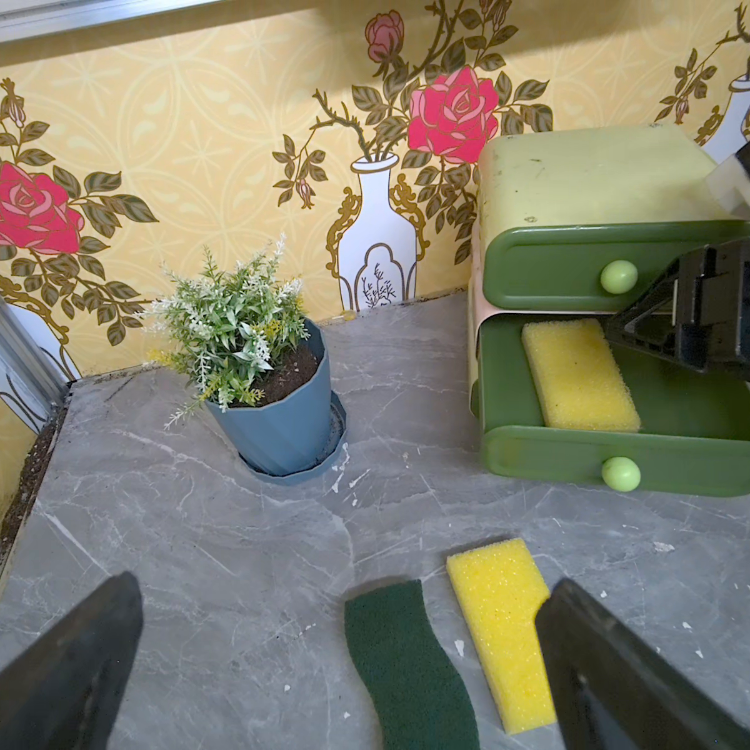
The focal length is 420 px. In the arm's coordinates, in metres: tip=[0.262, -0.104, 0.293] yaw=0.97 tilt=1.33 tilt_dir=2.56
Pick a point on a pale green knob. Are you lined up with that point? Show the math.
Pale green knob: at (622, 475)
Going straight down, the gripper lands: below the picture
Offset right in the picture ≈ 0.176 m
Offset up in the picture ≈ 0.124 m
Picture right, in the arm's axes = (cos(yaw), sin(yaw)) = (cos(0.97), sin(0.97)) = (0.565, 0.825)
Picture up, in the arm's axes = (-sin(yaw), cos(yaw)) = (-0.825, 0.565)
Move = offset right · picture right + offset up · picture up = 0.176 · (0.565, 0.825) + 0.124 · (-0.825, 0.565) = (-0.003, 0.215) m
Target = tip + move = (0.262, -0.104) + (-0.003, 0.215) = (0.259, 0.111) m
Length of the move = √((-0.003)² + 0.215²) = 0.215 m
Lined up (within 0.02 m)? 0.215 ≥ 0.02, so no
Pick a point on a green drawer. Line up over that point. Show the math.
Green drawer: at (701, 449)
Going straight down, the gripper lands: below the picture
Offset right in the picture ≈ 0.214 m
Offset up in the picture ≈ 0.123 m
Picture right, in the arm's axes = (cos(yaw), sin(yaw)) = (cos(0.97), sin(0.97)) = (0.565, 0.825)
Picture up, in the arm's axes = (-sin(yaw), cos(yaw)) = (-0.825, 0.565)
Move = offset right · picture right + offset up · picture up = 0.214 · (0.565, 0.825) + 0.123 · (-0.825, 0.565) = (0.019, 0.246) m
Target = tip + move = (0.262, -0.104) + (0.019, 0.246) = (0.281, 0.142) m
Length of the move = √(0.019² + 0.246²) = 0.247 m
Lined up to begin with (within 0.02 m)? 0.247 ≥ 0.02, so no
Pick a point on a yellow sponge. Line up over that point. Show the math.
Yellow sponge: at (497, 582)
Going straight down, the gripper lands: below the picture
Offset right in the picture ≈ 0.106 m
Offset up in the picture ≈ 0.111 m
Picture right, in the arm's axes = (cos(yaw), sin(yaw)) = (cos(0.97), sin(0.97)) = (0.565, 0.825)
Picture up, in the arm's axes = (-sin(yaw), cos(yaw)) = (-0.825, 0.565)
Move = offset right · picture right + offset up · picture up = 0.106 · (0.565, 0.825) + 0.111 · (-0.825, 0.565) = (-0.032, 0.150) m
Target = tip + move = (0.262, -0.104) + (-0.032, 0.150) = (0.230, 0.046) m
Length of the move = √((-0.032)² + 0.150²) = 0.153 m
Lined up to begin with (within 0.02 m)? 0.153 ≥ 0.02, so no
